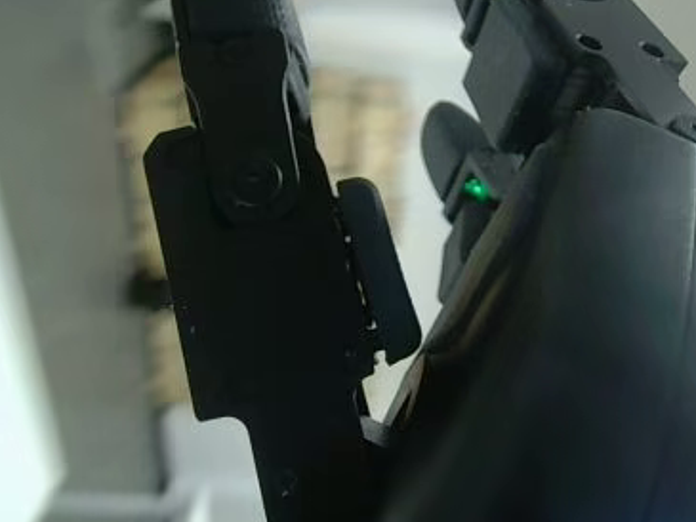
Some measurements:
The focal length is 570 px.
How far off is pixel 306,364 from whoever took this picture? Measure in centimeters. Approx. 7.5 centimeters.
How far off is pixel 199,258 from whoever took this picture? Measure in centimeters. Approx. 7.7 centimeters.
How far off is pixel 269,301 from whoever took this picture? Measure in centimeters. Approx. 7.7 centimeters.
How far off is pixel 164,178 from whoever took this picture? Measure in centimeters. Approx. 7.9 centimeters.
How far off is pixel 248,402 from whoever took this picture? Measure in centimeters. Approx. 7.5 centimeters.
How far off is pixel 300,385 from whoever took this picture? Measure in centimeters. Approx. 7.5 centimeters.
